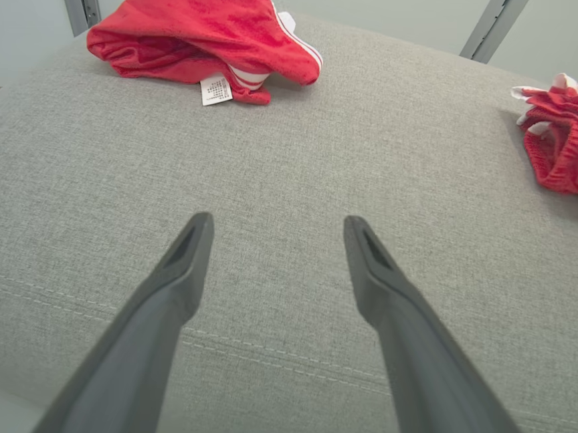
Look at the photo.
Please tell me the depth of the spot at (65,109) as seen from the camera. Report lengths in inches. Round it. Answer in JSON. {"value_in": 10}
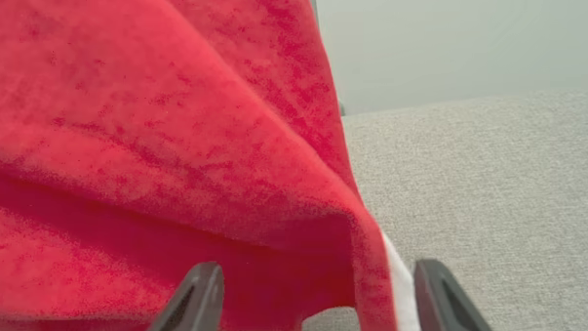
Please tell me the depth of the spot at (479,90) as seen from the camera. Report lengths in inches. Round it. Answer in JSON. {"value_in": 33}
